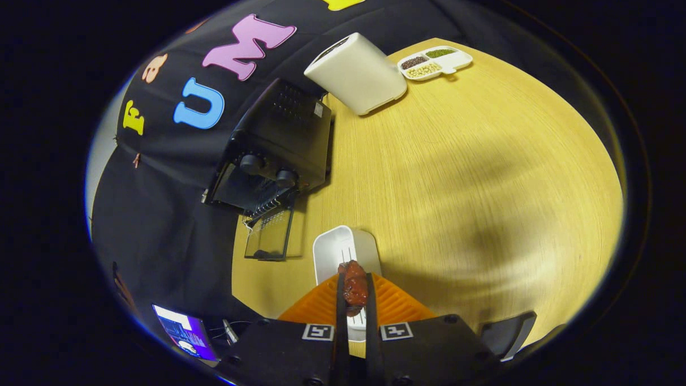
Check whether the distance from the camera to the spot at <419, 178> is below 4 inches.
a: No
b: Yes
a
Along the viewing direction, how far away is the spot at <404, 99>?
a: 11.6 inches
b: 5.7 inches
a
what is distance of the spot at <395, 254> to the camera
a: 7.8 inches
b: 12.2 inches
a
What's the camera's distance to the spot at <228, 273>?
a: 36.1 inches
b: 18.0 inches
a
